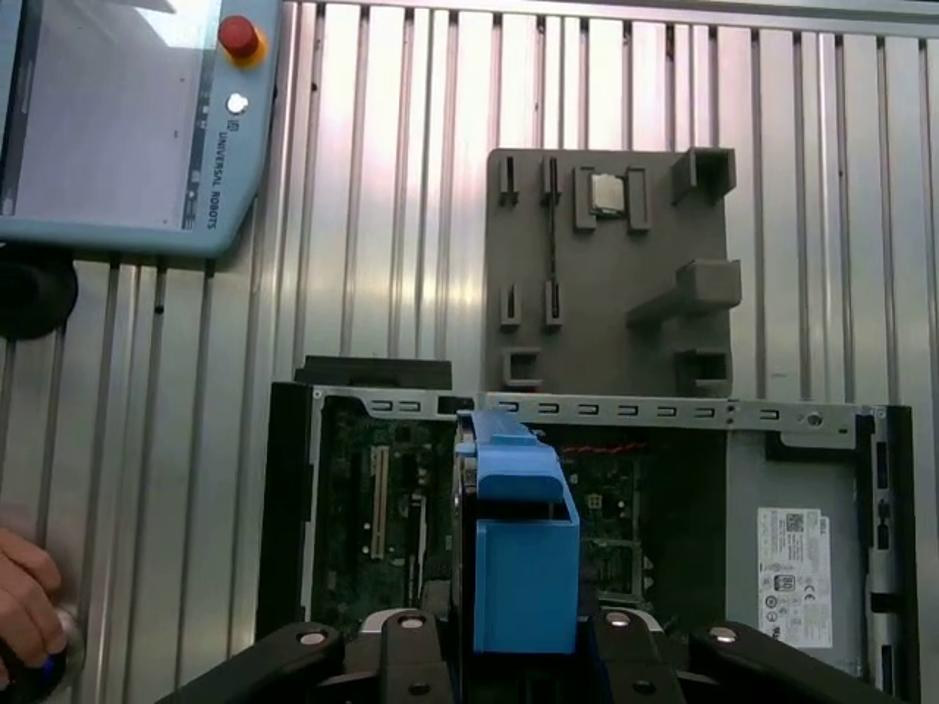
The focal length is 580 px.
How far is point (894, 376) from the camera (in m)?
0.508
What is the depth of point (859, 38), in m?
0.538
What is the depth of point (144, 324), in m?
0.489
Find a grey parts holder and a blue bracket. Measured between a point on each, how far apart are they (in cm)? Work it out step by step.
Grey parts holder: pixel (614, 285), depth ≈ 49.7 cm
Blue bracket: pixel (525, 556), depth ≈ 11.5 cm
Difference across the image ≈ 15.3 cm
Depth difference = 49.7 − 11.5 = 38.2 cm
Straight-line distance = √(difference across the image² + depth difference²) = √(15.3² + 38.2²) = 41.2 cm
